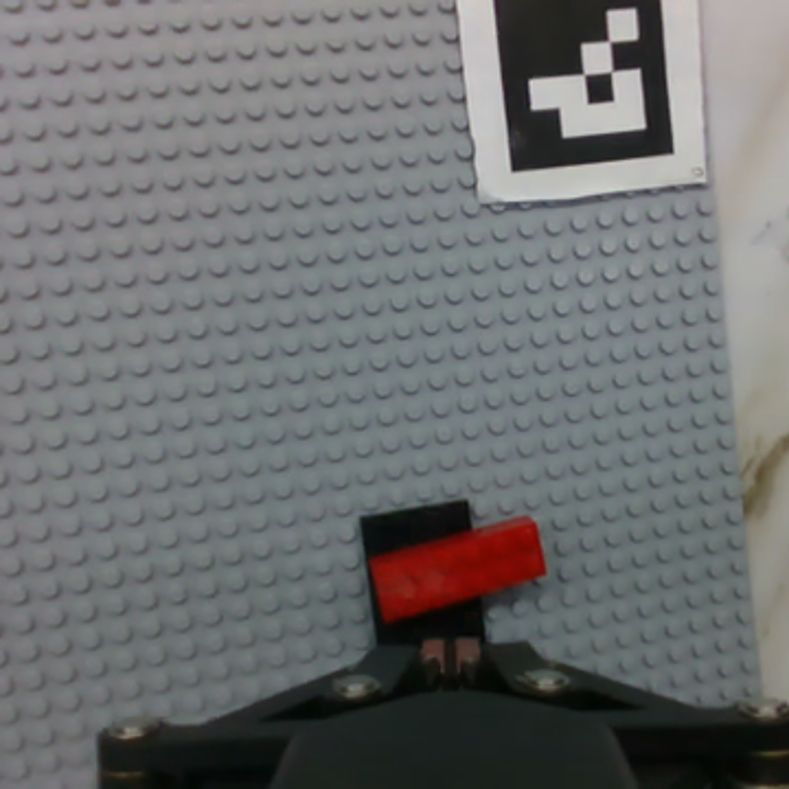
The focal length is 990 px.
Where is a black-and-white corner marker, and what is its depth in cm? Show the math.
Location: (581, 66)
Edge pixels: (467, 102), (702, 90)
Size in the image = sqrt((702 - 467)^2 + (102 - 90)^2) = 235 px
Actual size ≈ 7.1 cm
Depth = focal length * actual size / size in the image = 990 * 7.1 / 235 = 29.9 cm
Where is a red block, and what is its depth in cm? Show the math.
Location: (454, 568)
Edge pixels: (375, 592), (539, 545)
Size in the image = sqrt((539 - 375)^2 + (592 - 545)^2) = 171 px
Actual size ≈ 4.8 cm
Depth = focal length * actual size / size in the image = 990 * 4.8 / 171 = 27.8 cm
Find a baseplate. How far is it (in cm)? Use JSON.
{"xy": [167, 332], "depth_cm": 26.7}
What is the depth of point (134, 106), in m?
0.261
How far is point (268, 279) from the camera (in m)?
0.273
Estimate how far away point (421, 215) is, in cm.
28.0
